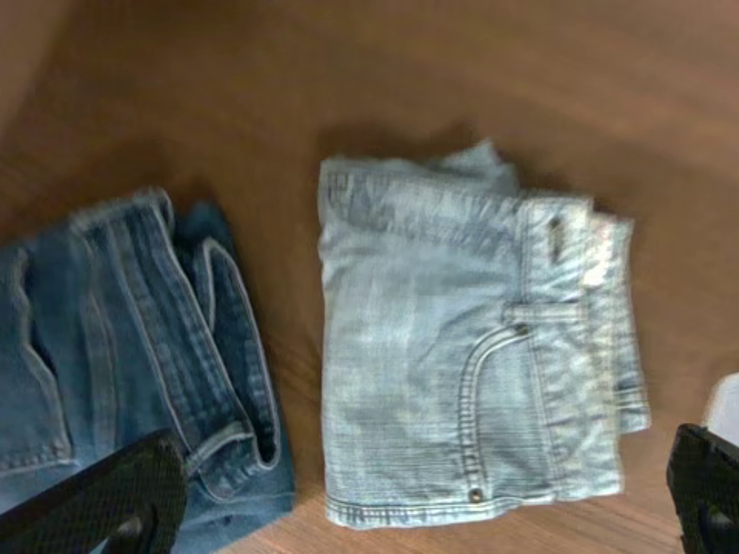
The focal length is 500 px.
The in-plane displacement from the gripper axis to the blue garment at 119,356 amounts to 20.3 centimeters to the left and 11.6 centimeters down.
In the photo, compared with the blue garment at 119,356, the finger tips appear lower.
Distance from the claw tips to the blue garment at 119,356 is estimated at 30.6 centimeters.
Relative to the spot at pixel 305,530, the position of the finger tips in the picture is higher.
